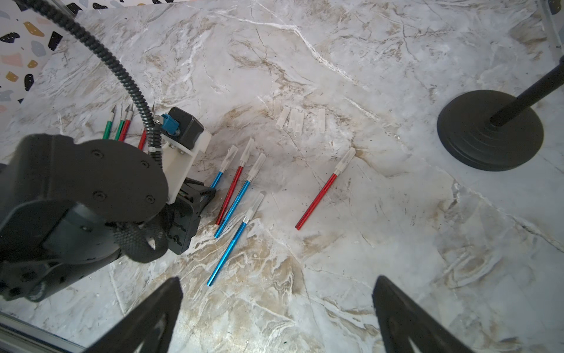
Prompt: What is the distance between the camera and the spot at <491, 133>? In cm, please. Format: JSON
Response: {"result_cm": 26.3}

Prompt: Tell me the distance between the camera and the spot at <333, 26>. In cm, please. Format: JSON
Response: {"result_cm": 39.9}

Prompt: What distance is the spot at <47, 71> from the camera at? In cm, please. Format: JSON
Response: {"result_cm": 53.5}

Prompt: whats closer to the camera the spot at <235, 30> or the spot at <193, 246>
Format: JSON
Response: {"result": "spot at <193, 246>"}

Prompt: The spot at <491, 133> and the spot at <47, 71>: distance? In cm, please. Format: JSON
Response: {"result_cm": 97.4}

Prompt: How far does the spot at <364, 170> lie from the point of view of this shot? In cm, please. Format: JSON
Response: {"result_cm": 29.6}

Prompt: What's the distance from my viewpoint to the spot at <273, 197>? In cm, please. Format: JSON
Response: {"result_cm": 30.8}

